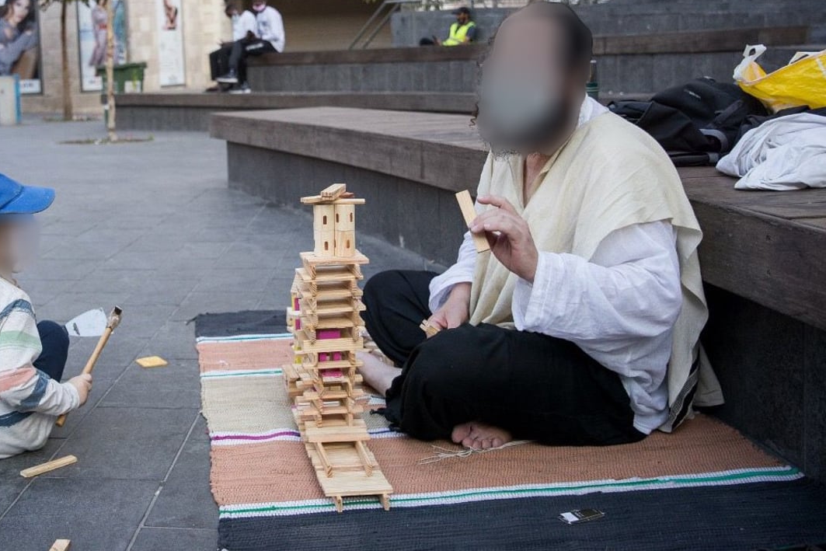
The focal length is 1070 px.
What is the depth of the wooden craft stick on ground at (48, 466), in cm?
323.4
